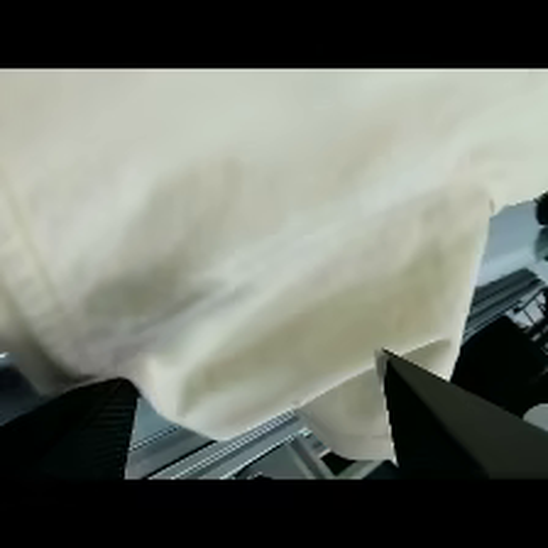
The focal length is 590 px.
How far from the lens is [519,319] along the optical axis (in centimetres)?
61.1

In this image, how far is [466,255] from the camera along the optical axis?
26.4 cm

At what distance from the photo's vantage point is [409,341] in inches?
10.17

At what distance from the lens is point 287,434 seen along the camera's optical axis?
392mm

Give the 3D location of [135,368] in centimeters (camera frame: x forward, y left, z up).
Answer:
(18.0, 3.7, -2.6)

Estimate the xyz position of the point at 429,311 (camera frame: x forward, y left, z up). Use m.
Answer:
(0.261, -0.077, -0.013)

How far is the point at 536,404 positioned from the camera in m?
0.57

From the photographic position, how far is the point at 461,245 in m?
0.26

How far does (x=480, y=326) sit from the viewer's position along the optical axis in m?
0.58

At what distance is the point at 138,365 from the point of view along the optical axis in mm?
181

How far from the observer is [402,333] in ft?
0.84

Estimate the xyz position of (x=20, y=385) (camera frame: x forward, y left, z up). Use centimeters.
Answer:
(16.2, 6.5, -2.8)
